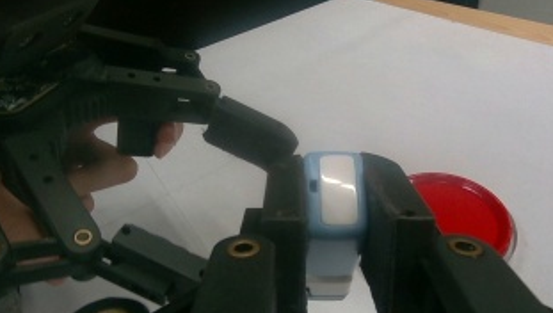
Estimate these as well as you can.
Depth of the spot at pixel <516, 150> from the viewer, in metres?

I'd say 0.269m.

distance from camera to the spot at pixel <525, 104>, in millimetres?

Estimated at 310mm.

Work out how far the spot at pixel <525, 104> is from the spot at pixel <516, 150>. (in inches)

~2.6in

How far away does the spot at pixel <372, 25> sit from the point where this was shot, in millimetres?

The spot at pixel <372, 25> sits about 484mm away.

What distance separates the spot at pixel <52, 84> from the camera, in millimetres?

I'd estimate 143mm.

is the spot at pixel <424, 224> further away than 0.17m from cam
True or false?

False.

